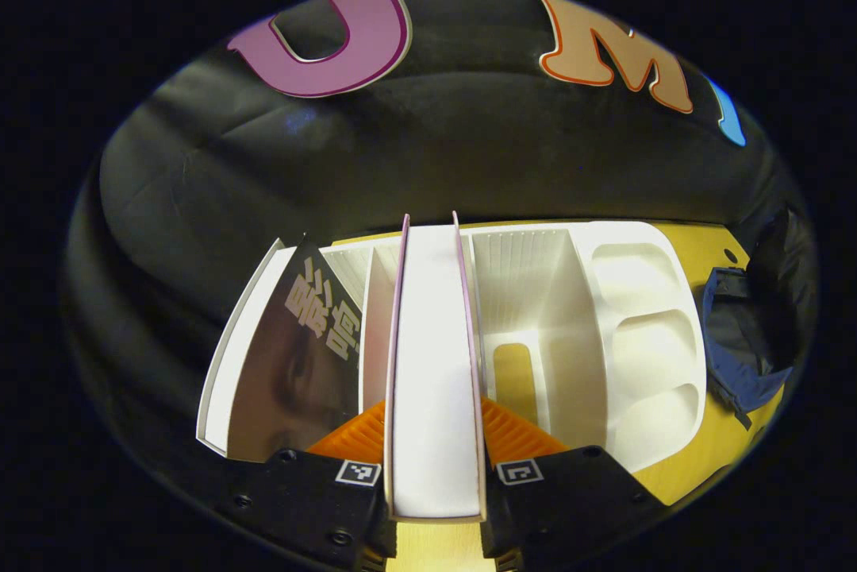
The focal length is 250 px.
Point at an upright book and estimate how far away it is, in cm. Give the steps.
Position in the image: (434, 373)
Edge pixels: (388, 367), (479, 367)
Apparent span = 479 - 388 = 91 px
Physical span ≈ 4.3 cm
Depth = focal length · physical span / apparent span = 250 · 4.3 / 91 = 11.8 cm
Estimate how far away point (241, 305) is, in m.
0.099
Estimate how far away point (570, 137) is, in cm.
24.7
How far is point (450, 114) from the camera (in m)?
0.231
